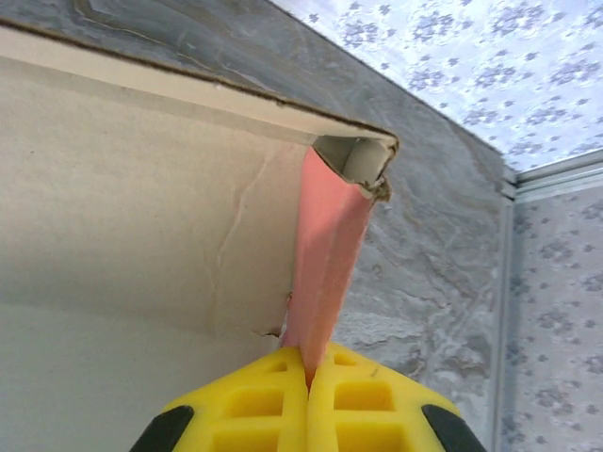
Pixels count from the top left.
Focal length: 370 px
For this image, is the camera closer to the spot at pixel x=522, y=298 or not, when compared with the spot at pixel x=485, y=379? No
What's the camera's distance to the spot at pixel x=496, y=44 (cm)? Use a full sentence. The depth at the spot at pixel x=496, y=44 is 43.3 cm.
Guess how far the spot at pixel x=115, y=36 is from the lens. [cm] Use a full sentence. The distance between the lens and the spot at pixel x=115, y=36 is 34.7 cm.
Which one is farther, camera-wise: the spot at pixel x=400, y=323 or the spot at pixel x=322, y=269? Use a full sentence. Depth comparison of the spot at pixel x=400, y=323 and the spot at pixel x=322, y=269: the farther is the spot at pixel x=400, y=323.
